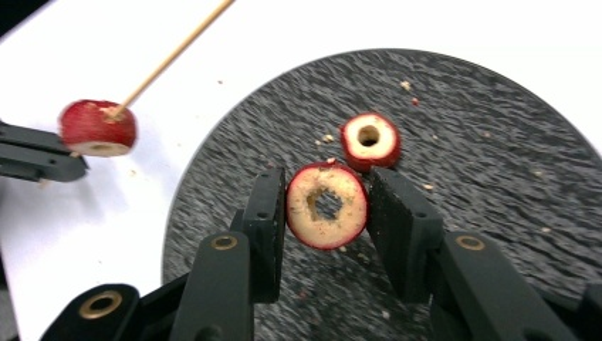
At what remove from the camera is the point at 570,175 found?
13.1 centimetres

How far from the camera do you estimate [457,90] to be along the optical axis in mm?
158

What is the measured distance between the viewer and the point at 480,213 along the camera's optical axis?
0.141 meters

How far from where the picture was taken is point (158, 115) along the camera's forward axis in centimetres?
23.6

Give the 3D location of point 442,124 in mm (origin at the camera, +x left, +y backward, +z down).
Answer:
(-73, -158, -24)

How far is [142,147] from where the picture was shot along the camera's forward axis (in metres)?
0.228

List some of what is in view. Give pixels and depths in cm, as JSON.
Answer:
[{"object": "plate", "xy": [499, 142], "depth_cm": 14.6}, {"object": "cored red fruit slice", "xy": [313, 226], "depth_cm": 8.3}]

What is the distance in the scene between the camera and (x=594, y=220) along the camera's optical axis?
12.3 centimetres

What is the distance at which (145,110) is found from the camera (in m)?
0.241

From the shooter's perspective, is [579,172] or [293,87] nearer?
[579,172]

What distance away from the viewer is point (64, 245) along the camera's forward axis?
0.703 ft

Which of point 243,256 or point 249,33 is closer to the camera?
point 243,256

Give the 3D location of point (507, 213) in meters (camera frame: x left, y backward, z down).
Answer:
(-0.093, -0.137, 0.020)

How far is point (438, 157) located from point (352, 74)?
66mm

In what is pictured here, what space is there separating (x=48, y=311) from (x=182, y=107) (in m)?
0.161

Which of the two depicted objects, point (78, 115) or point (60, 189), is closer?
point (78, 115)

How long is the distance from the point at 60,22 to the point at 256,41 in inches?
9.63

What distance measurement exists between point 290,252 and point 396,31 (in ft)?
0.516
